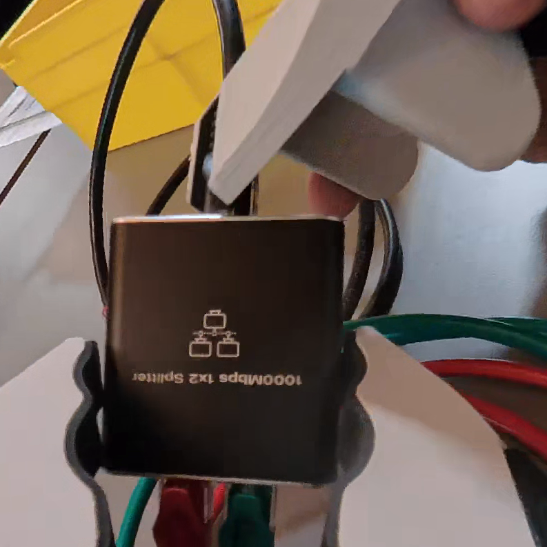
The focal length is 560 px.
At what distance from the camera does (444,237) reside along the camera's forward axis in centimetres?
22.9

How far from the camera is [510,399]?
0.557 ft

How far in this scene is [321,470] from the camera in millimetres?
108

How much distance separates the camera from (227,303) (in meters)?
0.115

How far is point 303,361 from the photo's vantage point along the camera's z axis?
112 millimetres

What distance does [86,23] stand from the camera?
369 mm

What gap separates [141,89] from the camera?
407mm
